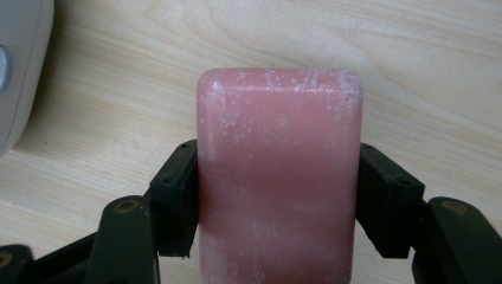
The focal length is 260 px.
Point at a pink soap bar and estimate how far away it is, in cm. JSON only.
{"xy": [280, 115], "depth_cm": 7.4}
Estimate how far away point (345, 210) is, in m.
0.08
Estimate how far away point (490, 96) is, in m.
0.13
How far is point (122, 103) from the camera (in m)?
0.15
